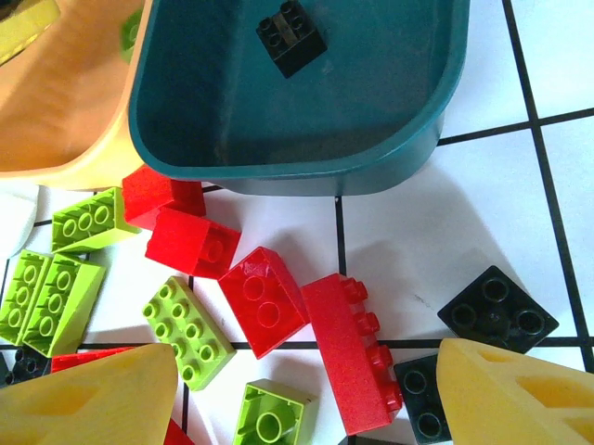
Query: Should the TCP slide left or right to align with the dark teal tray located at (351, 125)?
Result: Right
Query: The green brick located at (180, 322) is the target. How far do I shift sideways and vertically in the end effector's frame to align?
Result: 7.1cm left; 7.5cm down
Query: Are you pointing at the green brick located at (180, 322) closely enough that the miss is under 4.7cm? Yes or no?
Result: No
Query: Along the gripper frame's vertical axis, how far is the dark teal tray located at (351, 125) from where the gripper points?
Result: 3.1cm up
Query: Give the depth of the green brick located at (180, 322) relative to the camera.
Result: Around 21.6cm
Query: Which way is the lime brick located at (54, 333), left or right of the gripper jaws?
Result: Left
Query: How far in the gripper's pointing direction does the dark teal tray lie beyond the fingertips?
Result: Around 14.5cm
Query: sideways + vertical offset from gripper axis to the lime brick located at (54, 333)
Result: 16.6cm left; 10.1cm down
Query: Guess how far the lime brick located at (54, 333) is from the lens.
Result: Around 24.4cm
